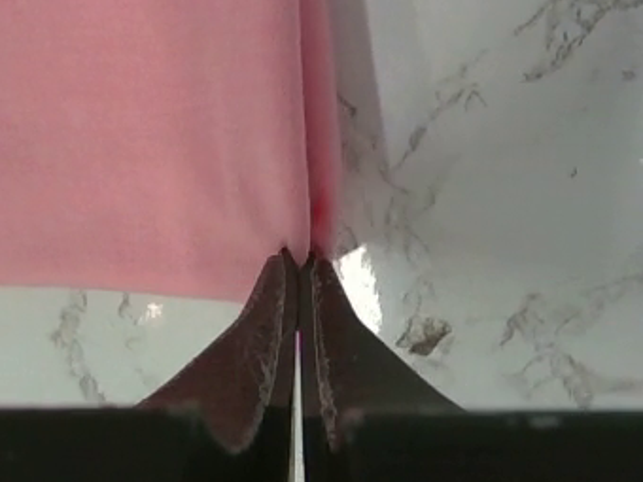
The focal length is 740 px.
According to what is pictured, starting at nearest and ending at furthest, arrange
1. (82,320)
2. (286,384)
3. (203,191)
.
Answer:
(286,384)
(203,191)
(82,320)

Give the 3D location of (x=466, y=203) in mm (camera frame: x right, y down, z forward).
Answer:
(30, -8, 152)

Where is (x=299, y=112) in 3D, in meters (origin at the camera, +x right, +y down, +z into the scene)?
(-0.004, -0.026, 0.147)

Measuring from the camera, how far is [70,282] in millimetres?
194

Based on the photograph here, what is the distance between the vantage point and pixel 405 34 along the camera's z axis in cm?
14.2

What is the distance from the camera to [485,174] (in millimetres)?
148

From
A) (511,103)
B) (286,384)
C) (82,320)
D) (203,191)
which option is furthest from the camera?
(82,320)

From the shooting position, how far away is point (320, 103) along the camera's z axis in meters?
0.150

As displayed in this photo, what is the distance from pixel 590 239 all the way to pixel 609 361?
0.090 ft

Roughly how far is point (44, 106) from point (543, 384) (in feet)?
0.422

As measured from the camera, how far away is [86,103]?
165 millimetres

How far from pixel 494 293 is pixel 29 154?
0.371 feet

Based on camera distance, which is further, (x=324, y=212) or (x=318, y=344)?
(x=324, y=212)

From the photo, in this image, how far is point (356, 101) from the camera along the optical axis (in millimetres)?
151

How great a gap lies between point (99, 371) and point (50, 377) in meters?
0.019

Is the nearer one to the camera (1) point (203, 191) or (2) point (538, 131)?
(2) point (538, 131)

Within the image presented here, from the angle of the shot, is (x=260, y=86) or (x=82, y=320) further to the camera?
(x=82, y=320)

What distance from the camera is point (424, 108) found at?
0.147 metres

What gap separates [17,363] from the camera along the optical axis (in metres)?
0.218

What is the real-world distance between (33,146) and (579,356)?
0.133 m

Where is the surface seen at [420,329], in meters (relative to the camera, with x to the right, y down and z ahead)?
(0.022, 0.019, 0.167)

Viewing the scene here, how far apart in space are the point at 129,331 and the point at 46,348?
0.031m

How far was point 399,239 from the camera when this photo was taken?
16.0 cm
